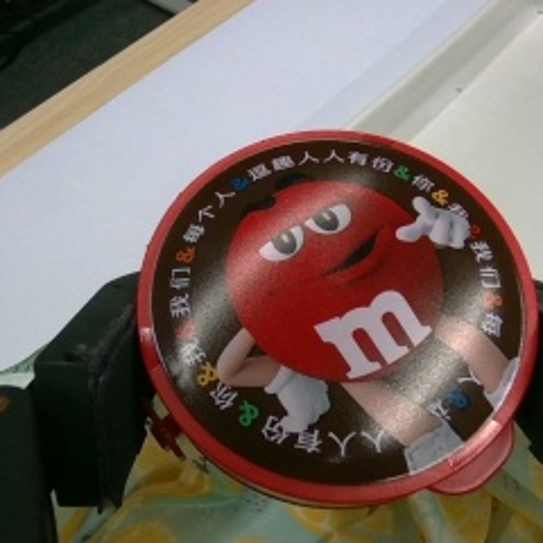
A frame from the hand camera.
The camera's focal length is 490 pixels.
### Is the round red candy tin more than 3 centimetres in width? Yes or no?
yes

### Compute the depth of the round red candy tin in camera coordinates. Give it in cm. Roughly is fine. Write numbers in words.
seven centimetres

